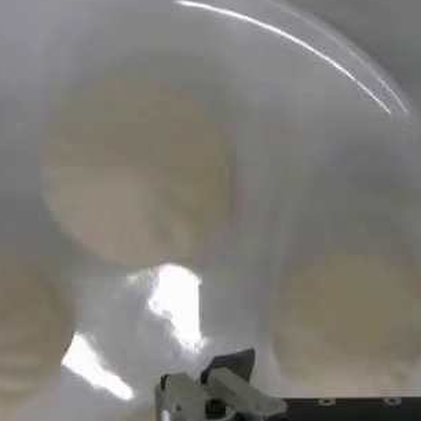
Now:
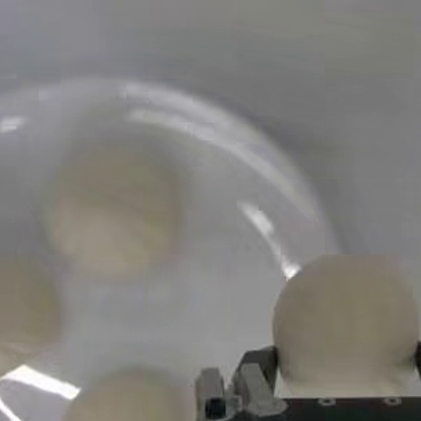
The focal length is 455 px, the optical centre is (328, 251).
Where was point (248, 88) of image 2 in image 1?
[322, 0]
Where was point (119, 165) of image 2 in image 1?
[145, 112]
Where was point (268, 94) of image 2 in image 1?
[350, 9]
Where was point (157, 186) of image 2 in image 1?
[199, 141]
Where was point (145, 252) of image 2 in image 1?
[184, 235]
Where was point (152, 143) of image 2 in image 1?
[190, 79]
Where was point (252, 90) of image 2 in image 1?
[327, 3]
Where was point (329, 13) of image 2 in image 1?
out of view
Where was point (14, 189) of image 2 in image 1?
out of view
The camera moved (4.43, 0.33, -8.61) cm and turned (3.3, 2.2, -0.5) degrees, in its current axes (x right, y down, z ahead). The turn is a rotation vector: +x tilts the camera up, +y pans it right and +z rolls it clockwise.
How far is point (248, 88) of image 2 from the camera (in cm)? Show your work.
Same point in image 1: (322, 0)
Lens distortion: small
Corrected for the turn = (322, 0) rotated by (-3.3, -2.2, 0.5) degrees = (307, 33)
Shift in x = 307 - 248 = 59 px
Pixels from centre = 307 - 328 = -21 px
Depth = (focal length · move right - pixels from centre · move ahead) / shift = (455 · 4.43 - (-21) · (-8.61)) / 59 = (2015.65 - 180.81) / 59 = 1834.84 / 59 = 31.1 cm
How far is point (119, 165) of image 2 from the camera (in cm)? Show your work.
Same point in image 1: (145, 112)
Lens distortion: small
Corrected for the turn = (145, 112) rotated by (-3.3, -2.2, 0.5) degrees = (129, 137)
Shift in y = 137 - 165 = -28 px
Pixels from centre = 137 - 251 = -114 px
Depth = (focal length · move down - pixels from centre · move ahead) / shift = (455 · 0.33 - (-114) · (-8.61)) / (-28) = (150.15 - 981.54) / (-28) = -831.39 / (-28) = 29.7 cm
